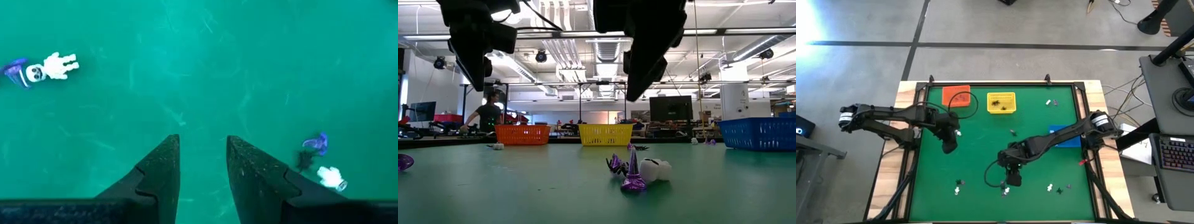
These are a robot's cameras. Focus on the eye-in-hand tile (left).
fingertip offset to the white skeleton seen at column 52, row 68:
left: 10 centimeters / up: 2 centimeters / forward: 8 centimeters
